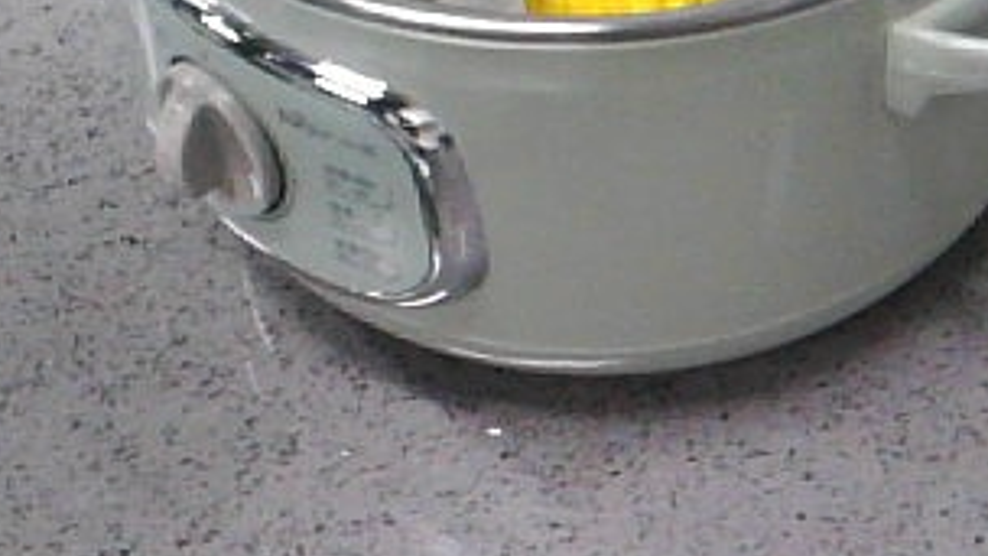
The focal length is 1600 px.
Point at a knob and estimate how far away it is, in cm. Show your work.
Location: (216, 154)
Opposite edges: (159, 96), (269, 206)
Size in pixels = √((269 - 159)² + (206 - 96)²) = 156 px
True size ≈ 3.6 cm
Depth = focal length · true size / size in pixels = 1600 · 3.6 / 156 = 36.9 cm
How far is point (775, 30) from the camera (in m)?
0.314
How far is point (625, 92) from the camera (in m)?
0.319
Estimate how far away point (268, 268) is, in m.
0.452
